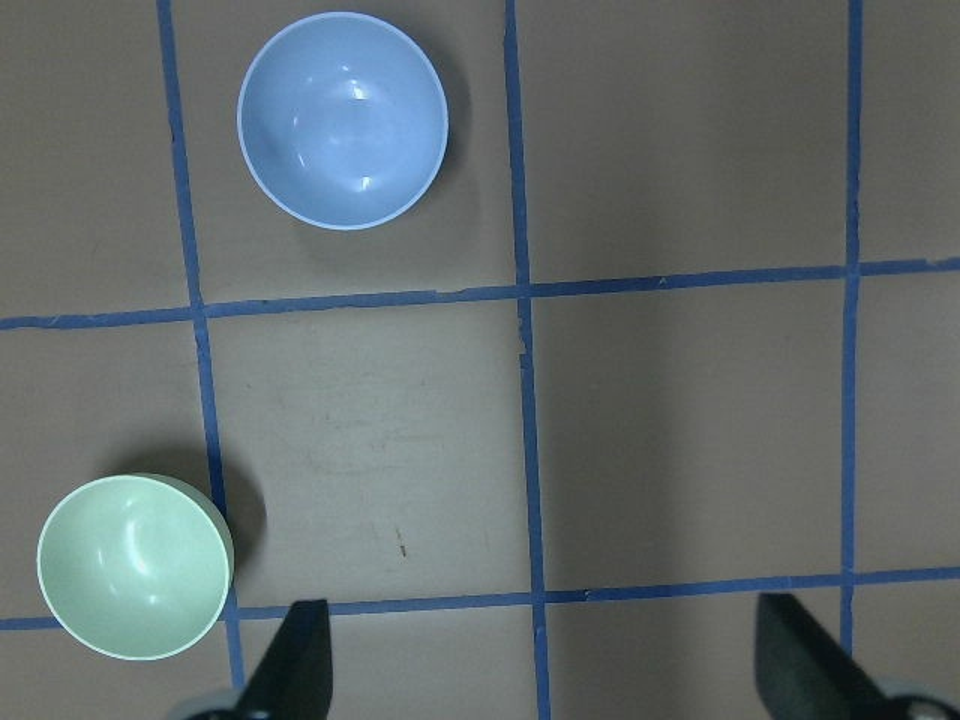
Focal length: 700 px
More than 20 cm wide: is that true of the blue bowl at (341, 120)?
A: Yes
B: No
B: No
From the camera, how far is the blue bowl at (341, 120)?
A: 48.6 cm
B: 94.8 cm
A: 48.6 cm
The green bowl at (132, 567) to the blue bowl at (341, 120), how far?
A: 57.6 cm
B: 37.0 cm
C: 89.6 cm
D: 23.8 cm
B: 37.0 cm
